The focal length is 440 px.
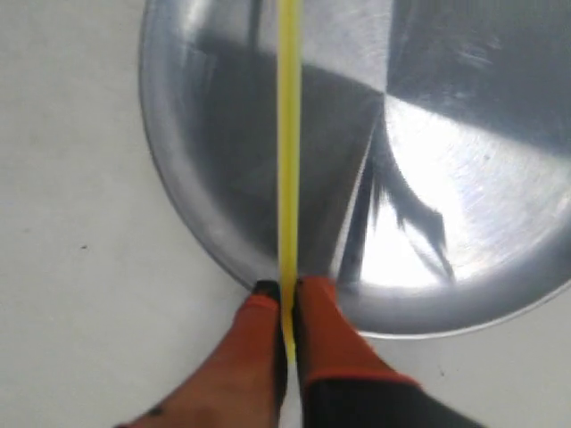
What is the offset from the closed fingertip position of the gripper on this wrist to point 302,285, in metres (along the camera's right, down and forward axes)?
(0.003, -0.011, -0.007)

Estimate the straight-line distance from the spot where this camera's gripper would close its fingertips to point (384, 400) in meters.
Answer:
0.06

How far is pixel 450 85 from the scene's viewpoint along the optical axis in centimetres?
22.4

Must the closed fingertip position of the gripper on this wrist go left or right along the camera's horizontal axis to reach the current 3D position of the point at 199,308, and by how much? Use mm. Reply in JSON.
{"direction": "left", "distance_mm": 53}

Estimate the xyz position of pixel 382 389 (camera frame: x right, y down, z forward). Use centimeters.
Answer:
(1.5, 3.1, 7.0)

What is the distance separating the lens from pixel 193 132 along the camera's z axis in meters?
0.25

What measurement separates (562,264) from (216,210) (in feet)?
0.59

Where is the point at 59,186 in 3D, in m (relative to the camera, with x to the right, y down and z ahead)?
(-0.140, -0.006, 0.275)

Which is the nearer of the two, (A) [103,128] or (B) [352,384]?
(B) [352,384]

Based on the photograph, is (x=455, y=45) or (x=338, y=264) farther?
(x=338, y=264)

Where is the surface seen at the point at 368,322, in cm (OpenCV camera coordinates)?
(4.6, 7.0, 24.4)

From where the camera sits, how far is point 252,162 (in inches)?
9.79

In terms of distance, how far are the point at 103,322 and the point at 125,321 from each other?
15mm

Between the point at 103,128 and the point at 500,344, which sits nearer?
the point at 500,344

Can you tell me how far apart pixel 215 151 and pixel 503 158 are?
152mm

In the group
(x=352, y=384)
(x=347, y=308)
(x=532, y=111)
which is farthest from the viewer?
(x=347, y=308)

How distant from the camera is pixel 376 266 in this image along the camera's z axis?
24.3cm

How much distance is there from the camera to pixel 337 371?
75 millimetres

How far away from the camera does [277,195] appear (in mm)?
248

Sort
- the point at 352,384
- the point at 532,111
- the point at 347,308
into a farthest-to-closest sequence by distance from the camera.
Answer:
the point at 347,308, the point at 532,111, the point at 352,384

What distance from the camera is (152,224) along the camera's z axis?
26.8 centimetres

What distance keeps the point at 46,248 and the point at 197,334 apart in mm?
112

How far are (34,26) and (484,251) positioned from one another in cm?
28.5

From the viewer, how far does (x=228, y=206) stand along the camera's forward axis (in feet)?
0.83

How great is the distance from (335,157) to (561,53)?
0.386ft

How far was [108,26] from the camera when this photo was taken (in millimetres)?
254

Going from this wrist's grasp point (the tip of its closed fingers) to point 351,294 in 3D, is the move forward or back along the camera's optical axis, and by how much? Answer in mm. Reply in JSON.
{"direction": "forward", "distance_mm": 126}
